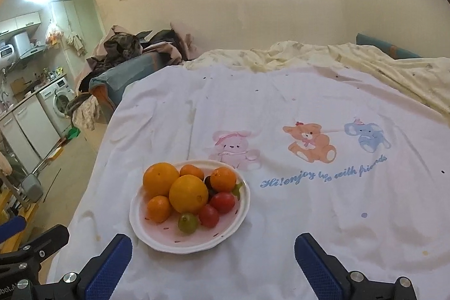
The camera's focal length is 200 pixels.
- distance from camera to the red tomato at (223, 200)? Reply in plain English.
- Estimated at 30.2 cm.
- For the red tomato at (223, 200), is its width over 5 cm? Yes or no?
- No
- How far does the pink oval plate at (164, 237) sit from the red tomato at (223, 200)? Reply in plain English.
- They're about 10.7 cm apart.
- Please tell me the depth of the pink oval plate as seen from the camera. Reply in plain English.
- About 28.8 cm.
